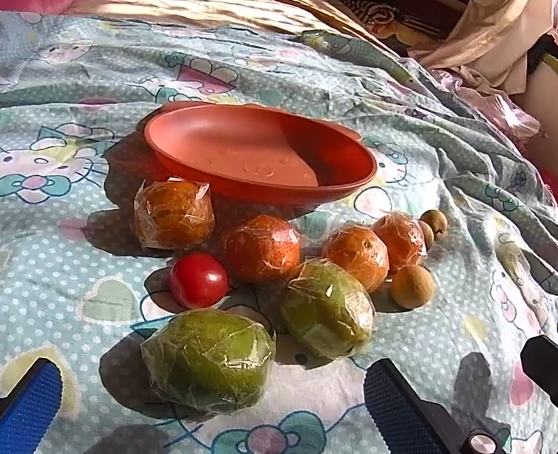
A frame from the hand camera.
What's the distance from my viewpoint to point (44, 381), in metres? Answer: 0.09 metres
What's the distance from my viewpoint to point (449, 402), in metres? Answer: 0.17 metres
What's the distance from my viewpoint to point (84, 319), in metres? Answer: 0.15 metres
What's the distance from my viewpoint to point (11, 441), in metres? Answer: 0.06 metres
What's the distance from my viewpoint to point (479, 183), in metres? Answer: 0.34 metres
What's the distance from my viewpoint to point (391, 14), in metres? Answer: 1.43 metres
